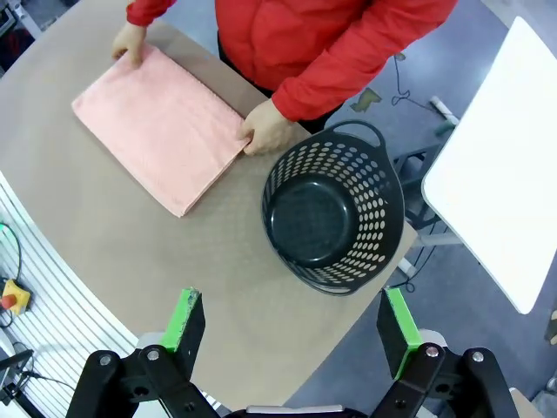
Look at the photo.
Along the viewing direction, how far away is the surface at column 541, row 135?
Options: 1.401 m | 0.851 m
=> 0.851 m
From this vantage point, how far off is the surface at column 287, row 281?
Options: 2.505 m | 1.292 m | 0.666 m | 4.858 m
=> 0.666 m
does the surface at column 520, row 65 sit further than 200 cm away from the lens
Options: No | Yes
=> No
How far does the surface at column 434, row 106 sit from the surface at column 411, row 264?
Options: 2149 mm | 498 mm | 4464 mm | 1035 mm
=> 1035 mm
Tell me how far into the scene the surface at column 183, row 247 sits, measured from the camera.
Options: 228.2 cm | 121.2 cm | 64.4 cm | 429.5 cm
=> 64.4 cm
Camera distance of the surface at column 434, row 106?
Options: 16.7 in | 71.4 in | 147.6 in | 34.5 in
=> 71.4 in
